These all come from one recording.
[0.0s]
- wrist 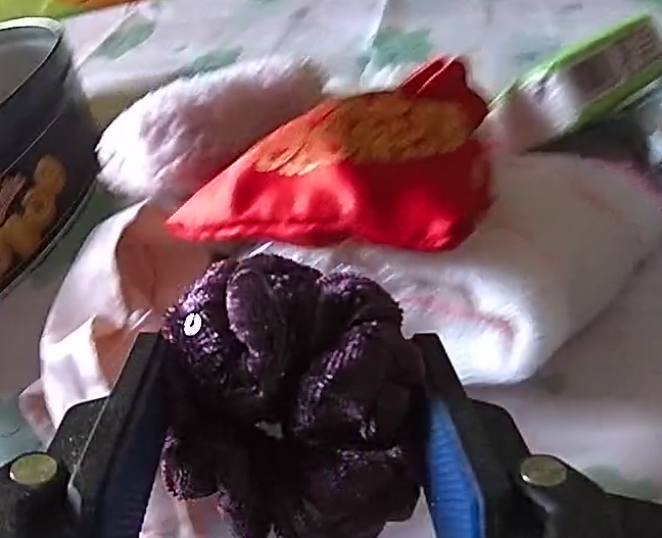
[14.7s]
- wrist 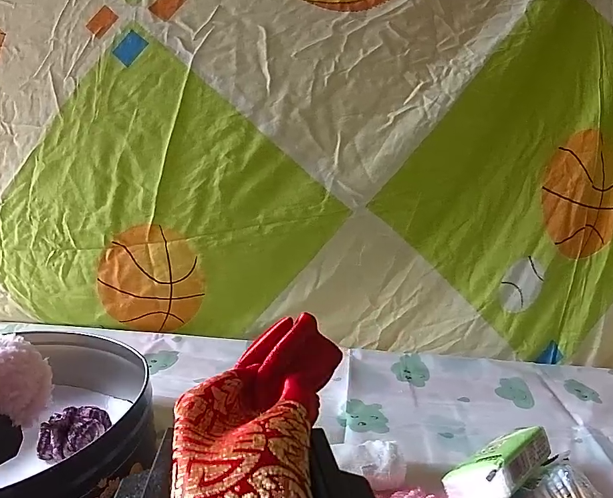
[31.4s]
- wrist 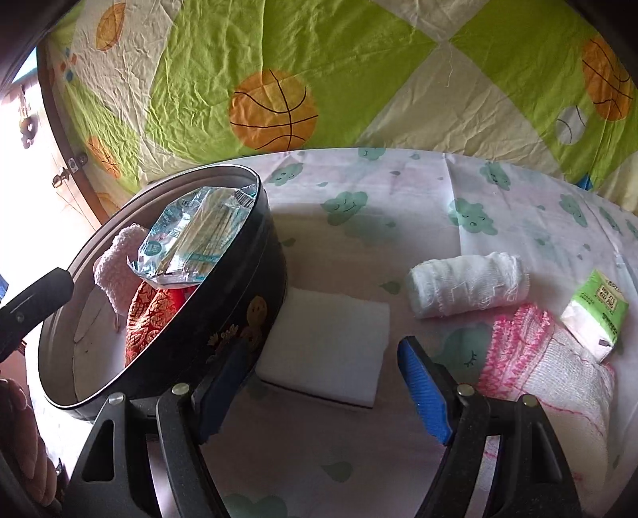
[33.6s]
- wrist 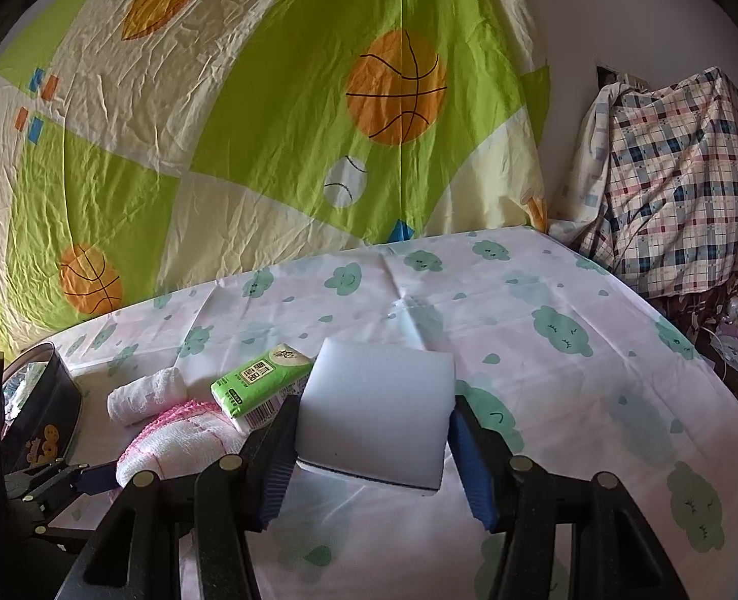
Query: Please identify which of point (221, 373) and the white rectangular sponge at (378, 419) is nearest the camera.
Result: the white rectangular sponge at (378, 419)
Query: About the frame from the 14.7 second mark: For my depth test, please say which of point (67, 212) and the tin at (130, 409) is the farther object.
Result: point (67, 212)
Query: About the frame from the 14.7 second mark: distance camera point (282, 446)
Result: 89 mm
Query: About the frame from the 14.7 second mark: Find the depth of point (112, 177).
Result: 454 mm
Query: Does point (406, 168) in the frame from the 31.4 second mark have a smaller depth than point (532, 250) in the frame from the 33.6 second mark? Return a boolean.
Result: true
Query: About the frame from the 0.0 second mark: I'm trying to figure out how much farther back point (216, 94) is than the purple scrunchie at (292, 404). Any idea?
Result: 68 mm
